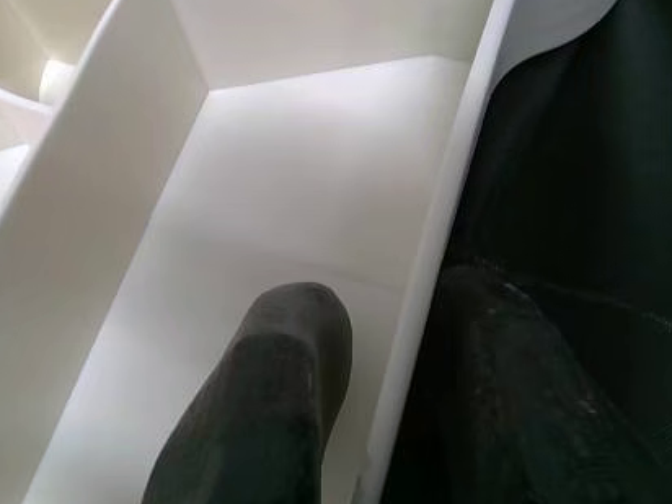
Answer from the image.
**what depth is the surface at (392, 13) at
[cm] Round it. Write numbers in words.**
thirteen centimetres

**what depth is the surface at (325, 196) at
[cm] Round it. Write numbers in words.**
thirteen centimetres

**what depth is the surface at (426, 263) at
[cm] Round it. Write numbers in words.**
seven centimetres

**what depth is the surface at (307, 371) at
[cm] Round it. Write numbers in words.**
seven centimetres

